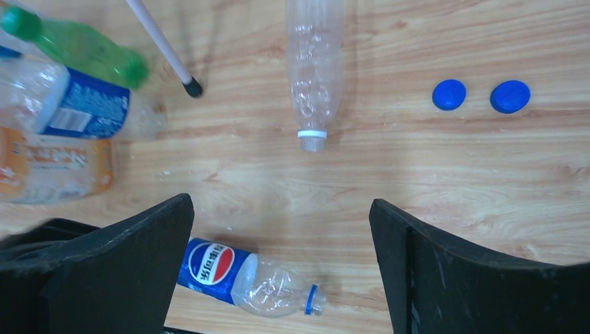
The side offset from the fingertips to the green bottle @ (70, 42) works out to 25 cm to the left.
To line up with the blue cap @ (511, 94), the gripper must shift right.
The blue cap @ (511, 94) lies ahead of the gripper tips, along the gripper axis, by 15 cm.
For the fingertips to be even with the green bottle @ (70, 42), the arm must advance 25 cm.
